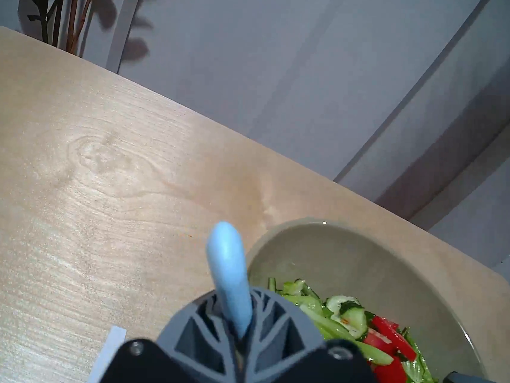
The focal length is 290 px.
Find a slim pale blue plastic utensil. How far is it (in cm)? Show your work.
Location: (226, 260)
Endpoints: (214, 283), (247, 278)
Size in pixels = sqrt((247 - 214)^2 + (283 - 278)^2) = 33 px
Actual size ≈ 1.1 cm
Distance from the camera = focal length * actual size / size in pixels = 290 * 1.1 / 33 = 9.7 cm
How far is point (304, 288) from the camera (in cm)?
22.0
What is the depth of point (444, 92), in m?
1.431
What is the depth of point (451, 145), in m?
1.619
